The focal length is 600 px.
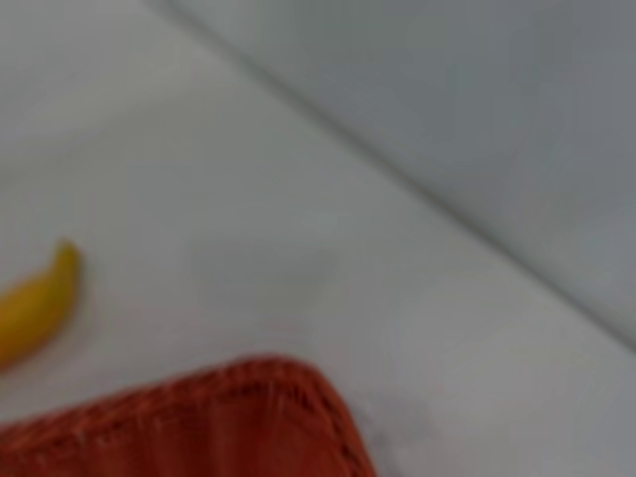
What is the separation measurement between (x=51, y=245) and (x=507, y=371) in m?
0.308

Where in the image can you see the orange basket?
[199, 423]

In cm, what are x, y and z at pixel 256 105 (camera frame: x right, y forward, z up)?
(-5.8, 51.6, 11.5)

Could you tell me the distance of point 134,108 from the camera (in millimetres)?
496

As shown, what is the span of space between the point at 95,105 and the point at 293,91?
162 mm

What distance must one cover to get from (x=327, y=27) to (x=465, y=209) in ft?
0.522

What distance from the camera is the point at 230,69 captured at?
524 millimetres

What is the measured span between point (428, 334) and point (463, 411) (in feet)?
0.174

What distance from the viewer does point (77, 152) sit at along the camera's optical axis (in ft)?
1.509

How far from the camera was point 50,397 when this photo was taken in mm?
341

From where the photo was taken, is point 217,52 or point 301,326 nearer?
point 301,326

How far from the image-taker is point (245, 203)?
1.451ft

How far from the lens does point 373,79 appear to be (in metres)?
0.416

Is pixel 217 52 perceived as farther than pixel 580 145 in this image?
Yes

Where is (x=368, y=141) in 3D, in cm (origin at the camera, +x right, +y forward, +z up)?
(3.3, 45.7, 7.5)

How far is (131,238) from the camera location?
16.41 inches

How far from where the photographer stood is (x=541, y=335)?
1.300 ft
